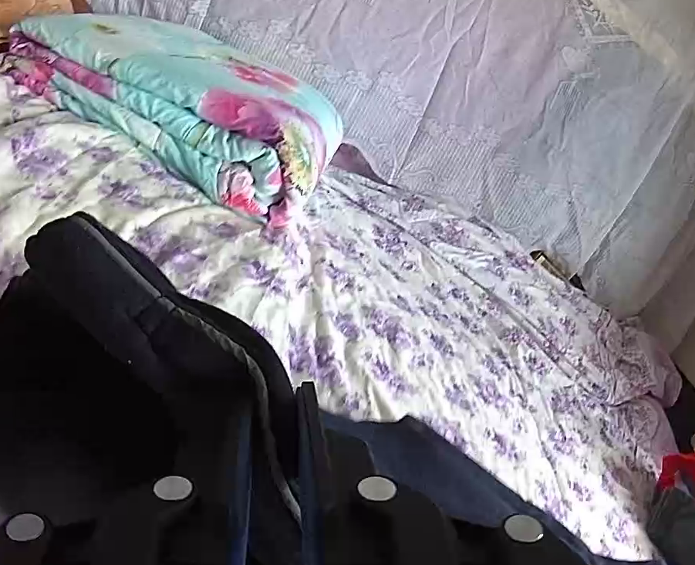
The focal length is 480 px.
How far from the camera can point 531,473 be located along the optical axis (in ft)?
1.52

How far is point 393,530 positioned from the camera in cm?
7.1

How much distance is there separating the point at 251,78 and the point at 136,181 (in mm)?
297

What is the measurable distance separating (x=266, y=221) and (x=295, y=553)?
438 millimetres

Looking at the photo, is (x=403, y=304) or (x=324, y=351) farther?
(x=403, y=304)

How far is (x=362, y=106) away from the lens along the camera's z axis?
878 millimetres

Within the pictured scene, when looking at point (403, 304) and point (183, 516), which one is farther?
point (403, 304)

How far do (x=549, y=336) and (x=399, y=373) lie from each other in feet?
1.66

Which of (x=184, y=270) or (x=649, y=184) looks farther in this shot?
(x=649, y=184)

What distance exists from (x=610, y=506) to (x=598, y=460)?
108 millimetres

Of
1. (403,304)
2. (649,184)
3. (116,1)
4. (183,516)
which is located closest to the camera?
(183,516)

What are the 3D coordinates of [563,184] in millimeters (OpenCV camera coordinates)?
(445, -195, 881)

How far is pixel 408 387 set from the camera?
46.6cm

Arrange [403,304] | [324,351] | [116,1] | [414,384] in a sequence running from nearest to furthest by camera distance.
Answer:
[324,351] → [414,384] → [403,304] → [116,1]

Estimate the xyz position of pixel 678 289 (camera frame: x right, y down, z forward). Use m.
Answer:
(0.854, 0.020, 0.994)

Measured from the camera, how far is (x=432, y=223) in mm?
871

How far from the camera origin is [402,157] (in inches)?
36.23

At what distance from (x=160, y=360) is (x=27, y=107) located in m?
0.46

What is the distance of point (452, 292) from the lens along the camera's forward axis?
31.52 inches

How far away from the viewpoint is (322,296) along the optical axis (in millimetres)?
502

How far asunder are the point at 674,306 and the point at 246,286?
112.0 cm

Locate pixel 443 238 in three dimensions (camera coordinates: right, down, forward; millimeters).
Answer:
(179, -79, 863)

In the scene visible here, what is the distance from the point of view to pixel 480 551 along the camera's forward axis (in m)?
0.07
